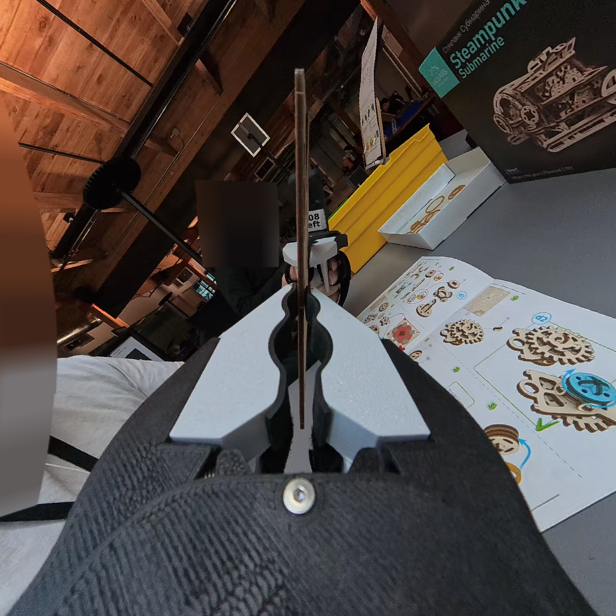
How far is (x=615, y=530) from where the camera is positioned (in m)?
0.10

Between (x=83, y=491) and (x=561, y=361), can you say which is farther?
(x=561, y=361)

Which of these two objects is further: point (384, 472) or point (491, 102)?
point (491, 102)

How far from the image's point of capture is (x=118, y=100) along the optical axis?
3.25 meters

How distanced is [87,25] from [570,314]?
405.8cm

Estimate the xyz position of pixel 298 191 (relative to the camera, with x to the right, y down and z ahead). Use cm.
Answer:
(-0.5, -5.2, 12.1)

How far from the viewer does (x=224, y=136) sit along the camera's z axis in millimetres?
4659

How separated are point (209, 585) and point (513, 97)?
1.158ft

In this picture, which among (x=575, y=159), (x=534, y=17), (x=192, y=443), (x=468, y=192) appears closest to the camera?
(x=192, y=443)

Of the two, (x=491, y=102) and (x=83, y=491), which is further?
(x=491, y=102)

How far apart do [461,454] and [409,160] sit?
1.810 feet

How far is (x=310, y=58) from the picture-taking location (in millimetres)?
4257

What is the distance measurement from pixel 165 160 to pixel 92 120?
1.98 metres

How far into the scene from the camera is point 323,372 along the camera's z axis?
0.08m

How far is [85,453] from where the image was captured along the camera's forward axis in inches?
12.31

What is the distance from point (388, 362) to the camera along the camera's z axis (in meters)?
0.09

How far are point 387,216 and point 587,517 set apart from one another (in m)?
0.50

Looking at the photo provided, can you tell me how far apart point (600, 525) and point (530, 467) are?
28 millimetres

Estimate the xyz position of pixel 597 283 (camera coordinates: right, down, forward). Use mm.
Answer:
(176, -15, 167)

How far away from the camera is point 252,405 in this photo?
71 mm

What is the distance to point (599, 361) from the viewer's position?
5.43 inches

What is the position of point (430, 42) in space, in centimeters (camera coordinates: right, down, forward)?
(213.7, -464.7, 476.8)

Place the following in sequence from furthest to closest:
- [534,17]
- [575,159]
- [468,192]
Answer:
[468,192], [575,159], [534,17]
